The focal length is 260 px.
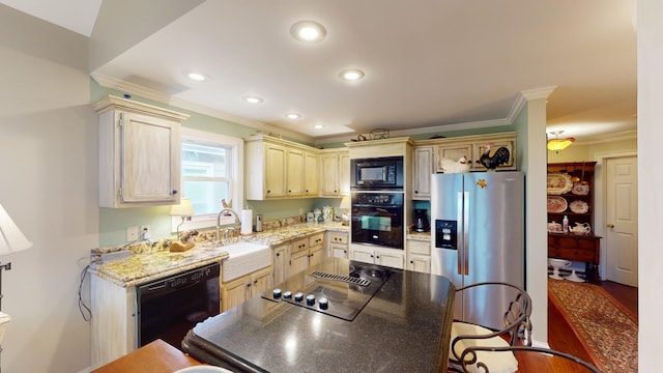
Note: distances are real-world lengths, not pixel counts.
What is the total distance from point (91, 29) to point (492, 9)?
2.80 m

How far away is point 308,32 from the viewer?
1497 mm

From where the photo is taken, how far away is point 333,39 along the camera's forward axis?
1.57m

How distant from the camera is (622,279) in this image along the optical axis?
4.09 meters

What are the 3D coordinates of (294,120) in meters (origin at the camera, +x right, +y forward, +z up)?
(-0.49, 3.44, 0.88)

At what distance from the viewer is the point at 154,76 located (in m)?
2.09

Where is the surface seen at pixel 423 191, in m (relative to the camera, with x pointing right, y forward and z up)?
(1.27, 3.57, -0.06)

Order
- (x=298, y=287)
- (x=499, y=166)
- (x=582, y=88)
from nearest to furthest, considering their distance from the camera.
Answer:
1. (x=298, y=287)
2. (x=582, y=88)
3. (x=499, y=166)

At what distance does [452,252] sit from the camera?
285 centimetres

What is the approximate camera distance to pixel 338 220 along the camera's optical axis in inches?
180

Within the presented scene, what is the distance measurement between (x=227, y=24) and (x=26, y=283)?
222 centimetres

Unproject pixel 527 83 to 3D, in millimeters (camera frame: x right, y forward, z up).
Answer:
(1666, 2180, 875)

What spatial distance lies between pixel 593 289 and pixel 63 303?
20.6ft

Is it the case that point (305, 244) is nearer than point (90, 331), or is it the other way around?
point (90, 331)

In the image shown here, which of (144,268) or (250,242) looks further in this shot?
(250,242)

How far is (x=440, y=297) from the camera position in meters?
1.43

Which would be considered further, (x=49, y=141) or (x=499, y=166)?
(x=499, y=166)

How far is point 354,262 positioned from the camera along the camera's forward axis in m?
2.10

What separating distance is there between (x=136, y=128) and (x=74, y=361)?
1.83 m

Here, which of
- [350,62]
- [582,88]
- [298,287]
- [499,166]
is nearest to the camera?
[298,287]

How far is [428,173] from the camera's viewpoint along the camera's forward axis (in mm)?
3541

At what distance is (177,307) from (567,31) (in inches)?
124

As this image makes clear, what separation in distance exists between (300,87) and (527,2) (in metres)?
1.63
